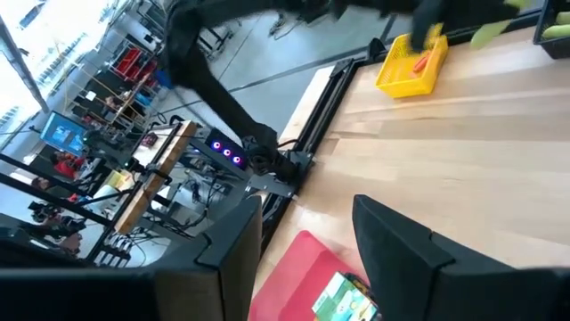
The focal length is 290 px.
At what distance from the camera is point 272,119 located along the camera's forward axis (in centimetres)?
292.2

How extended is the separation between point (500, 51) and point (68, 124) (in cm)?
330.7

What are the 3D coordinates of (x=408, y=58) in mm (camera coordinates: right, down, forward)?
(295, -235, 677)

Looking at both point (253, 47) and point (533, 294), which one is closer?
point (533, 294)

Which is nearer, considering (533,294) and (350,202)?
(533,294)

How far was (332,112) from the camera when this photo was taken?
0.776 m

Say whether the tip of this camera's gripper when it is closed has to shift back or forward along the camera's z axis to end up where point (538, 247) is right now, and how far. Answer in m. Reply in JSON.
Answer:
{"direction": "forward", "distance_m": 0.231}

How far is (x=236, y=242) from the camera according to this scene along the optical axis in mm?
69

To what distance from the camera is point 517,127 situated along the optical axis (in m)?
0.431

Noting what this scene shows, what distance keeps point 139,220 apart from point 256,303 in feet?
4.724

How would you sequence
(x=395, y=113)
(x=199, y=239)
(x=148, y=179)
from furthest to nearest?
1. (x=148, y=179)
2. (x=395, y=113)
3. (x=199, y=239)

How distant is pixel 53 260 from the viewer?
1.461 feet

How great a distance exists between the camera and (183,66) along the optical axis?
49.9 centimetres

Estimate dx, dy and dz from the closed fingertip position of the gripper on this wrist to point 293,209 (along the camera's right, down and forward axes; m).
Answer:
(0.013, 0.102, 0.575)

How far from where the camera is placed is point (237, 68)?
4685mm

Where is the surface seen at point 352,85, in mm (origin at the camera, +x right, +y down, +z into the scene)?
(189, -200, 792)

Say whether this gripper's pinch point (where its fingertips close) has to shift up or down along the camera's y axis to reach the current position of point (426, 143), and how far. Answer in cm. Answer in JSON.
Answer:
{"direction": "up", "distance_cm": 4.6}

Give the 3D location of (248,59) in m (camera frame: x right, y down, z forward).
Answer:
(-0.544, -1.557, 4.553)

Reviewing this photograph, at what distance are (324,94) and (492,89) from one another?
1.364ft

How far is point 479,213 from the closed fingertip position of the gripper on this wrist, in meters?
0.401

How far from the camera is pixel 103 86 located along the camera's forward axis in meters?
4.644

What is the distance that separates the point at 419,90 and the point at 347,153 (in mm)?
196

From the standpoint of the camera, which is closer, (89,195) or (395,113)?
(395,113)

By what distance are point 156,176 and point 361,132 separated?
1396mm

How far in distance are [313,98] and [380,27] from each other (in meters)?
1.954

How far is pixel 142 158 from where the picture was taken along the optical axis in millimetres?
2065

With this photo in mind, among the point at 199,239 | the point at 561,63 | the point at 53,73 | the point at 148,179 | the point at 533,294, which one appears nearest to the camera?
the point at 533,294
